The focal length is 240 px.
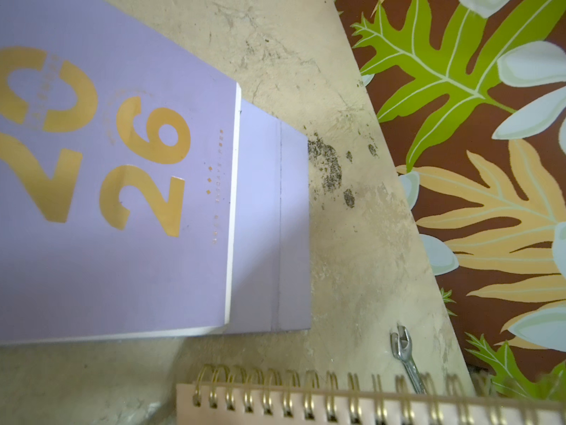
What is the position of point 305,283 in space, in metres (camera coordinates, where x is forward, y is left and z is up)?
(0.177, -0.016, -0.049)

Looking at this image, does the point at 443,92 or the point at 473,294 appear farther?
the point at 473,294

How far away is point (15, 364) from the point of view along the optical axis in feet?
0.27

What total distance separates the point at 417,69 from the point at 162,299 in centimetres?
39.8

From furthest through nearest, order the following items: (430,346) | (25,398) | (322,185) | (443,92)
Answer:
1. (443,92)
2. (430,346)
3. (322,185)
4. (25,398)

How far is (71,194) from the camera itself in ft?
0.30

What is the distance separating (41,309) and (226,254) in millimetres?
79

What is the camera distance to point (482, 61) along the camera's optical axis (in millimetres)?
298

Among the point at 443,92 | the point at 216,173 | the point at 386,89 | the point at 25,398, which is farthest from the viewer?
the point at 386,89

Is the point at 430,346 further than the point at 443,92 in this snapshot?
No

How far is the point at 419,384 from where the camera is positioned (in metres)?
0.25

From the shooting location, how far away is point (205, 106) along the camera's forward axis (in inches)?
5.59

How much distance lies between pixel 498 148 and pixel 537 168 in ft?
0.13

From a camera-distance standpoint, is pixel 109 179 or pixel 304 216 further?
pixel 304 216

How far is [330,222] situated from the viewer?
21.6cm

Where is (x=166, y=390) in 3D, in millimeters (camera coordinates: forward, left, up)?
(112, 58, -81)

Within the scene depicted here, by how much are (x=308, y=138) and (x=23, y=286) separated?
0.20m

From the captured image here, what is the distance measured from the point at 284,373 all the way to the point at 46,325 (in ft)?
0.43

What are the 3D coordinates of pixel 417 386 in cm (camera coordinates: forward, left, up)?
(24.4, -12.9, -15.8)

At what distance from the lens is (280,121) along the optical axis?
0.19 meters

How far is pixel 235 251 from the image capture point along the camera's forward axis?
0.14 m

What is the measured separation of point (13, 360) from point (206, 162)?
0.11 meters

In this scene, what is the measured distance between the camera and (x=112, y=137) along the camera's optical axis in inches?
4.14
